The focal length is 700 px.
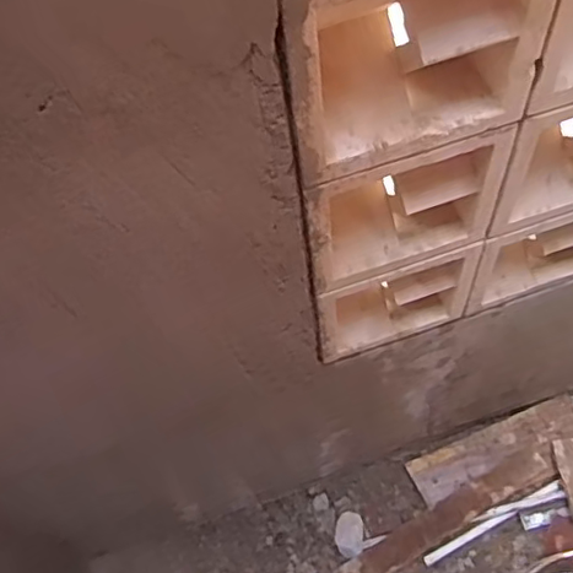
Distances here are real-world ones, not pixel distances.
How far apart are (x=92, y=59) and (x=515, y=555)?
1.21m

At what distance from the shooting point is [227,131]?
1.621ft

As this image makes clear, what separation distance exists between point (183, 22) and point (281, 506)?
3.680 feet

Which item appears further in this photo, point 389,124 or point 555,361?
point 555,361

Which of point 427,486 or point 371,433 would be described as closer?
point 371,433

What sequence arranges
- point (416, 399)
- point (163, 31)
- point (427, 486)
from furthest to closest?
point (427, 486) > point (416, 399) > point (163, 31)

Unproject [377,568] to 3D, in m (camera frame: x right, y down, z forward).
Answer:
(0.166, 0.511, 1.294)

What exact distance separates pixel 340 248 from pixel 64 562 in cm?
83.0

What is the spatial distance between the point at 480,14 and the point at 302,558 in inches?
43.89

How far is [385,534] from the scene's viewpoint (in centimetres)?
132.1

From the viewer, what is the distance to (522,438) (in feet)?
4.55

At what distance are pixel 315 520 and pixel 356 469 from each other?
12.6 cm

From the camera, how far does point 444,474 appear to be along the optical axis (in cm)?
138.9

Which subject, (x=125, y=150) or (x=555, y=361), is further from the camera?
(x=555, y=361)

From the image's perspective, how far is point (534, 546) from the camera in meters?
1.30

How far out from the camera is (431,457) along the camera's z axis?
1.40 meters

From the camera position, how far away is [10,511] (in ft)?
3.83

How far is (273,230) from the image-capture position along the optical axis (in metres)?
0.62

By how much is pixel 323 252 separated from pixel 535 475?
89.0cm

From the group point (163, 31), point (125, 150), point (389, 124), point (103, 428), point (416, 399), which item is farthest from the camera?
point (416, 399)

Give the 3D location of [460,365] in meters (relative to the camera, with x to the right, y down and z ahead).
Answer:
(0.268, 0.120, 1.074)

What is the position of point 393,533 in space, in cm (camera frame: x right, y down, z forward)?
(19.8, 45.5, 131.4)

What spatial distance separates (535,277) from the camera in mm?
921
